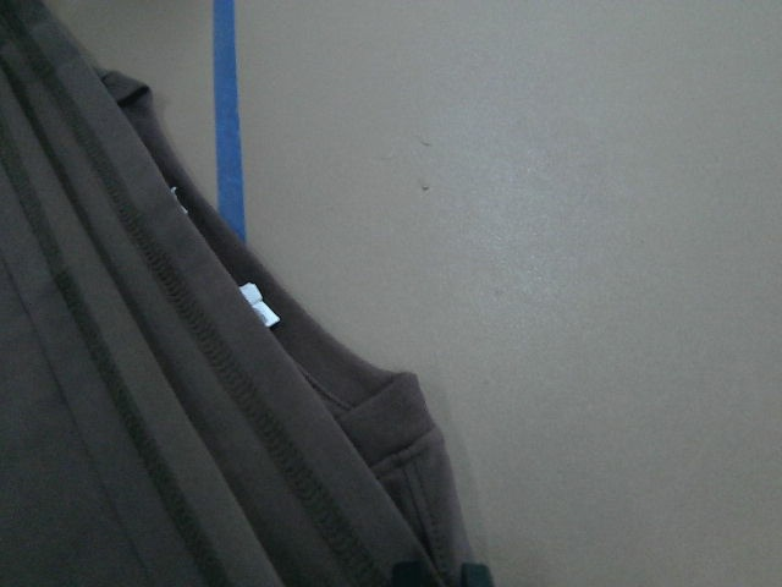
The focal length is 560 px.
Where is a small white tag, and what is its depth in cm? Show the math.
Pixel: (251, 292)
Edges: (244, 283), (274, 324)
Size in the image = sqrt((274 - 244)**2 + (324 - 283)**2) = 51 px
Physical size ~ 1.8 cm
Distance from the camera = focal length * physical size / size in the image = 560 * 1.8 / 51 = 19.8 cm
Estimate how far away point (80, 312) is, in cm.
19.4
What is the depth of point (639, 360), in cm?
18.4
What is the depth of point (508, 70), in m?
0.241
